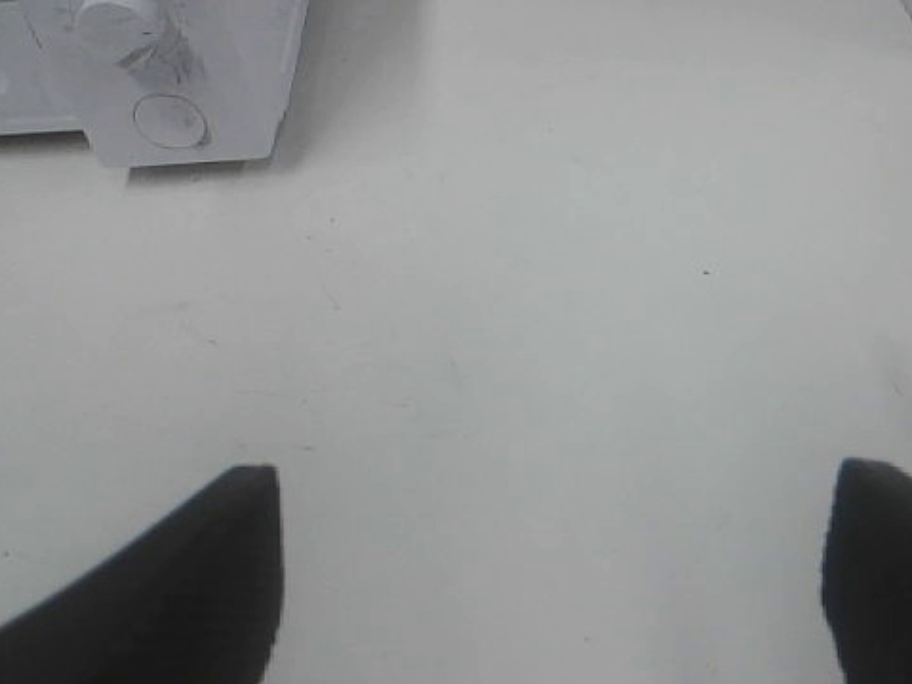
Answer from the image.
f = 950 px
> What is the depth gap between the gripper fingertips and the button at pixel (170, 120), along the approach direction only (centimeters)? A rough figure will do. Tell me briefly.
40 cm in the pointing direction.
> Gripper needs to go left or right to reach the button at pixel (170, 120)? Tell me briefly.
Confirmed: left.
